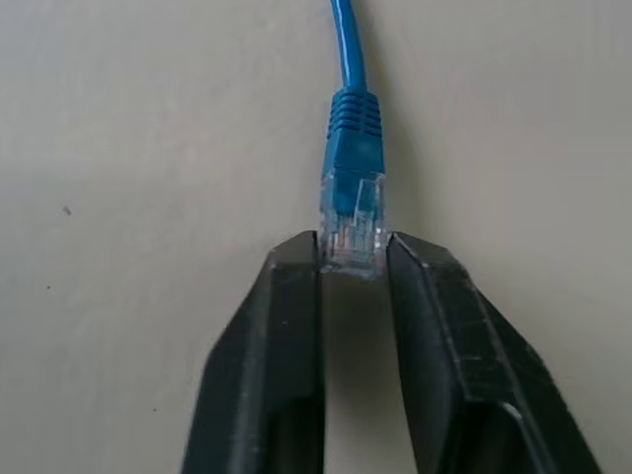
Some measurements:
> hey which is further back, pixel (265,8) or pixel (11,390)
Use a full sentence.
Given pixel (265,8) and pixel (11,390), the farther one from the lens is pixel (265,8).
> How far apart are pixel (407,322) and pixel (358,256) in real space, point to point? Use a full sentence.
The actual distance between pixel (407,322) and pixel (358,256) is close to 1.6 centimetres.
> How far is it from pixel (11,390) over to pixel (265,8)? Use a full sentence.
Measured point to point, pixel (11,390) and pixel (265,8) are 9.1 centimetres apart.
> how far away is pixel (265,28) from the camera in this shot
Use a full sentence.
The camera sees pixel (265,28) at a depth of 11.3 centimetres.
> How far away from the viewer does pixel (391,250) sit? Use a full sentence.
From the lens, pixel (391,250) is about 9.4 centimetres away.
